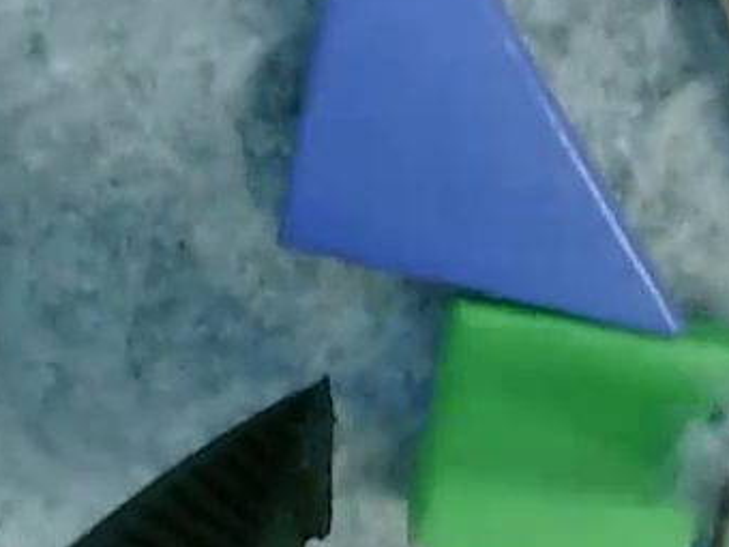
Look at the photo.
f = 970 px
(1) I'd like the distance from the camera to the point at column 404, row 3.
Solution: 97 millimeters
(2) Report the point-to-point distance between the dark blue triangle at column 429, row 131 and the green square at column 569, row 440.
Solution: 42 millimeters
(3) Depth of the point at column 52, row 157 from the viewer?
Solution: 116 millimeters
